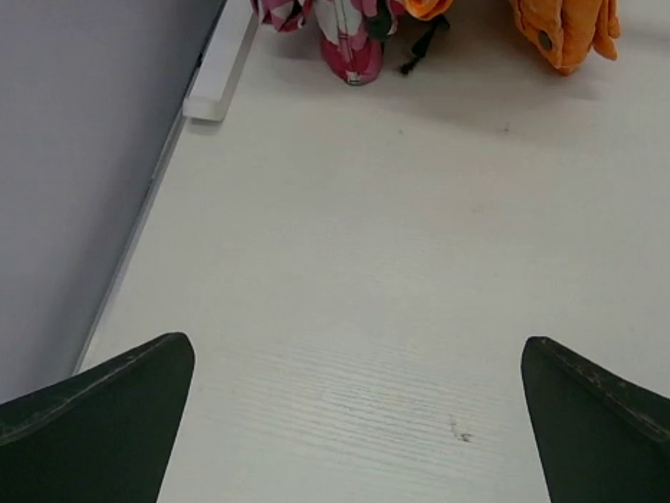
Hey, which is nearer the camera, point (99, 26) or point (475, 16)?
=> point (99, 26)
For my depth test, please say which of point (355, 338) and point (22, 500) is the farther object.
=> point (355, 338)
Distance of point (184, 42) from the lens in inches?
=> 21.9
I want to know how far point (59, 132) is from the camera. (Unit: inches)
=> 16.2
Range to point (486, 266) in inches?
=> 17.5
